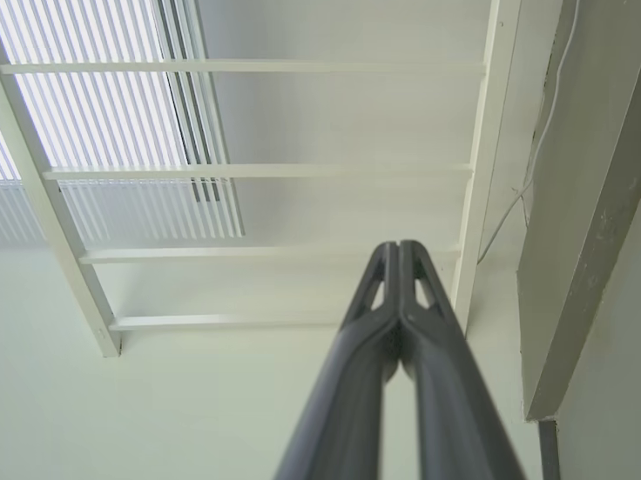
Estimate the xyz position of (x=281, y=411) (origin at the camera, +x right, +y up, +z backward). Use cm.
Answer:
(-8.6, -40.8, -105.5)

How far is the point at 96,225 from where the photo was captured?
1.082 m

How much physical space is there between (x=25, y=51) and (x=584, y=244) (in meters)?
1.050

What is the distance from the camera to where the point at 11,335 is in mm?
1154

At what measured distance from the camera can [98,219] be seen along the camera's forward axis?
3.517 ft

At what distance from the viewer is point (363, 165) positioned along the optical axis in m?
0.812

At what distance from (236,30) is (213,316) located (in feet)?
2.137

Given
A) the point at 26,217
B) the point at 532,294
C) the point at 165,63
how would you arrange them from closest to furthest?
the point at 165,63 → the point at 532,294 → the point at 26,217

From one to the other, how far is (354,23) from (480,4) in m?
0.270

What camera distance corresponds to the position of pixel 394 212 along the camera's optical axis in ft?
3.643

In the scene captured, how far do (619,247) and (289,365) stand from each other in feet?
2.528

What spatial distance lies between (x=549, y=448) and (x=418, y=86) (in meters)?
0.931

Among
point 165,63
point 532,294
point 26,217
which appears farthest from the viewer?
point 26,217

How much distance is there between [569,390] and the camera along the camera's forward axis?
91.9 centimetres

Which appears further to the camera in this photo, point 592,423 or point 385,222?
point 385,222

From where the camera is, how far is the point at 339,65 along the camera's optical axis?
0.713 meters

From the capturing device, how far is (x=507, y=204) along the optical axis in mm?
1025

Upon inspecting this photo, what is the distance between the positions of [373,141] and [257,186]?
318mm

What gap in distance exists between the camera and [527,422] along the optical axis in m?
1.006

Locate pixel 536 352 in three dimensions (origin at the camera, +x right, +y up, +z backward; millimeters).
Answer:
(501, -264, -939)

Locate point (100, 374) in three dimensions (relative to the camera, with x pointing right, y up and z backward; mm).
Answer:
(-515, -319, -1108)

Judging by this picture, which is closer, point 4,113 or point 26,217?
point 4,113

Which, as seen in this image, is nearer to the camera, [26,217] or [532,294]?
[532,294]
